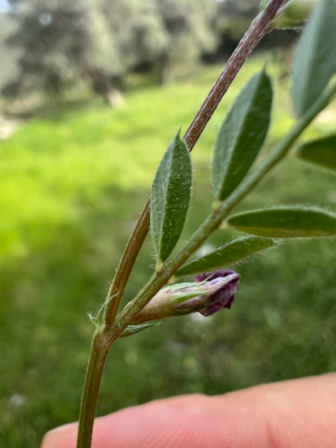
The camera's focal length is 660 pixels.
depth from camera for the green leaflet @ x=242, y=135 about 0.064 m
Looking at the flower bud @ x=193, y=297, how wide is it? about 0.004 m
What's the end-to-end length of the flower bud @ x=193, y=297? about 0.013 m
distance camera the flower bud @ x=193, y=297 about 0.072 m
